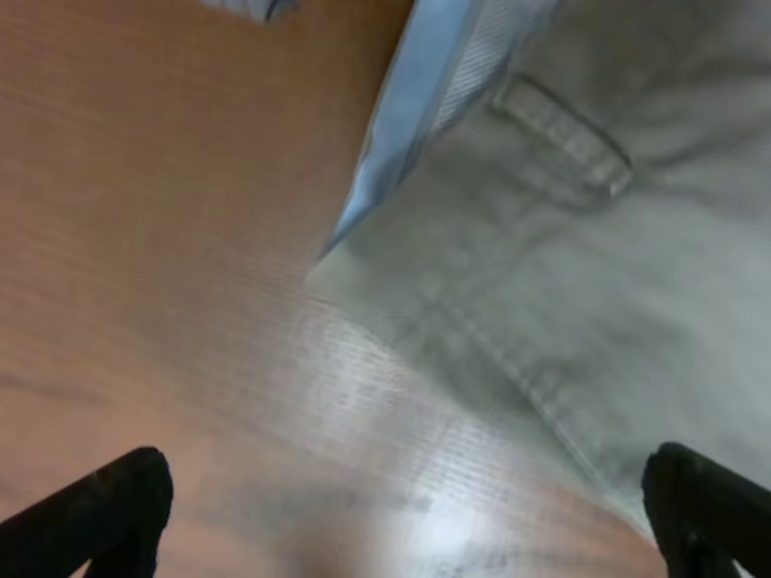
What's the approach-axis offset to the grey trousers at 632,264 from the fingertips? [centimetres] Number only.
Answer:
9.7
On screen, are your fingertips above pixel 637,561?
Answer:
yes
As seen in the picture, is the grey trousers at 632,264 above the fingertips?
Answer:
yes
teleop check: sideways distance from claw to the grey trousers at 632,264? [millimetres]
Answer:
78 to the right
